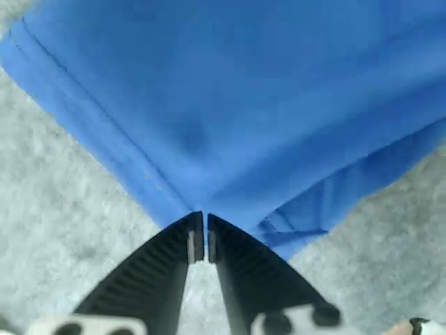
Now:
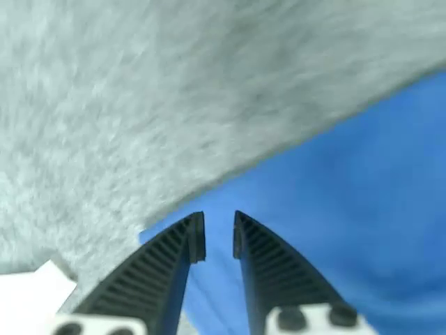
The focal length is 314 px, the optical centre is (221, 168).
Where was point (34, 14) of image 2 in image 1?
out of view
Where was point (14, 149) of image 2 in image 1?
out of view
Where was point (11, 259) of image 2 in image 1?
out of view
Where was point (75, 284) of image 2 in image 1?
out of view
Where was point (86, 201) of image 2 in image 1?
out of view
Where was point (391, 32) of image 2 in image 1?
out of view
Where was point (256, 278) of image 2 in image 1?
on the gripper
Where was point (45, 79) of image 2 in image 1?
out of view
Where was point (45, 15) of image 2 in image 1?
out of view
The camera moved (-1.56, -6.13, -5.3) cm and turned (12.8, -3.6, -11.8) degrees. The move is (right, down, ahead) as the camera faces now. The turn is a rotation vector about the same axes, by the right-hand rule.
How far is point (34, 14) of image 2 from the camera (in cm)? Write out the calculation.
Same point in image 1: out of view, so can't triangulate
Depth ≈ 17.7 cm
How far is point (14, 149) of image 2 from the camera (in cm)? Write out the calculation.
Same point in image 1: out of view, so can't triangulate
Depth ≈ 19.7 cm
